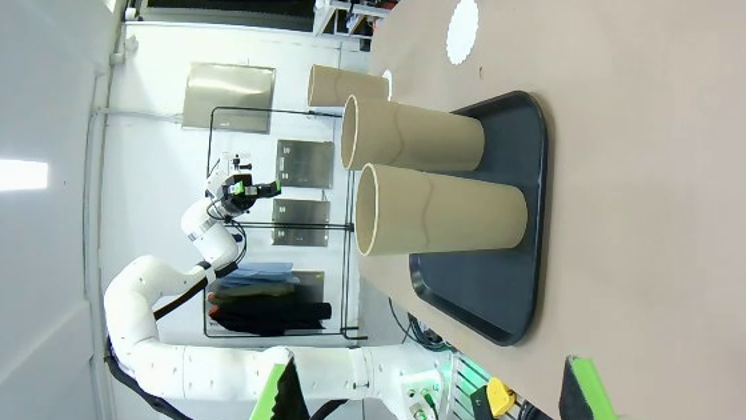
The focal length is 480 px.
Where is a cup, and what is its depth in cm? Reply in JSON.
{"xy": [390, 134], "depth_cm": 51.0}
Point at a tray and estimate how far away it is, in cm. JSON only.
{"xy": [486, 290], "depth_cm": 54.8}
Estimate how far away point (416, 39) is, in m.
0.807
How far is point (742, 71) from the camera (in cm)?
24.5
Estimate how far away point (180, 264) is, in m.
3.878
